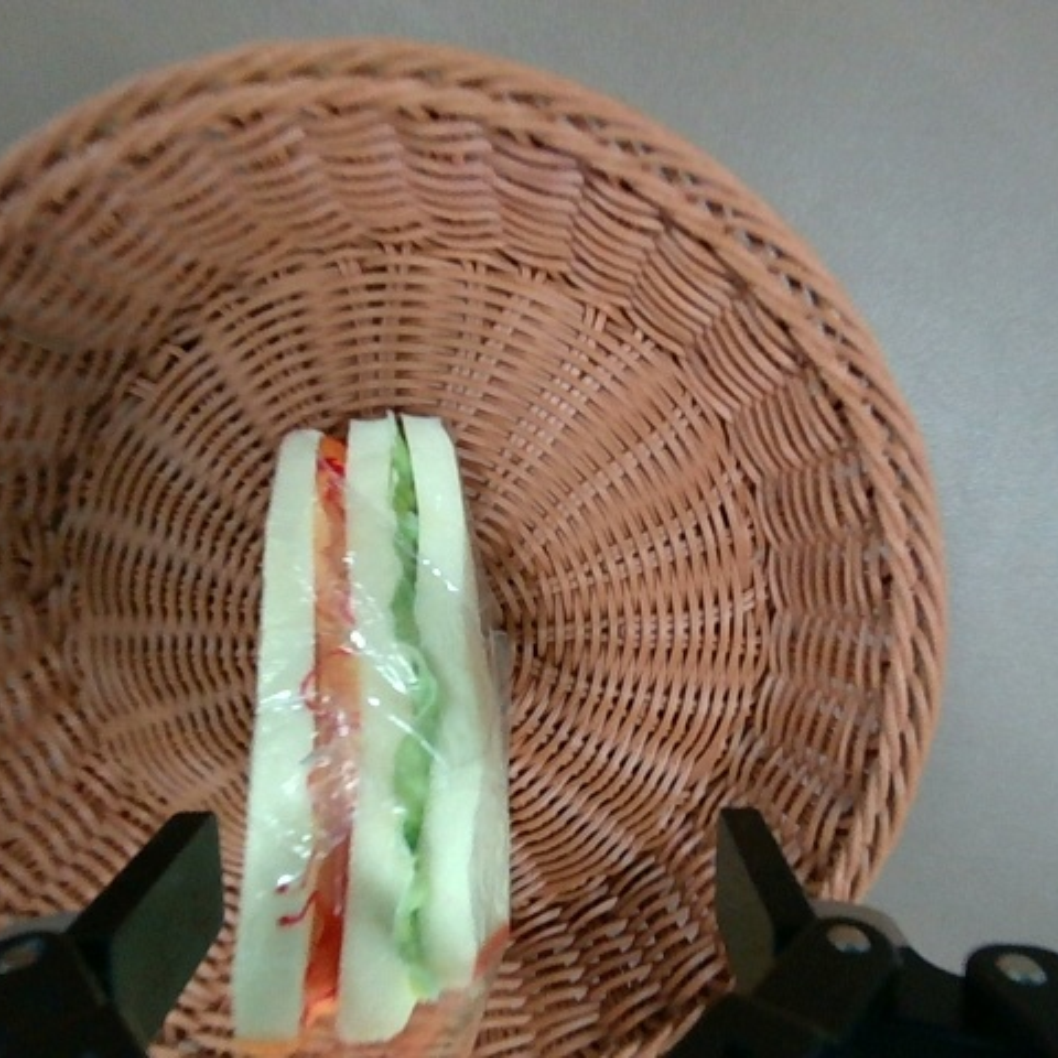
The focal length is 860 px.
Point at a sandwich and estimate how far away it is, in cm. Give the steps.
Location: (373, 750)
Edges: (255, 725), (505, 744)
Size in pixels = sqrt((505 - 255)**2 + (744 - 725)**2) = 251 px
Actual size ~ 5.6 cm
Distance = focal length * actual size / size in pixels = 860 * 5.6 / 251 = 19.2 cm
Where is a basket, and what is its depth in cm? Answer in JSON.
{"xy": [750, 554], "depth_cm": 25.7}
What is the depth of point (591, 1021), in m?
0.256
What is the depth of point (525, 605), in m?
0.260
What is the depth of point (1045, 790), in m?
0.284
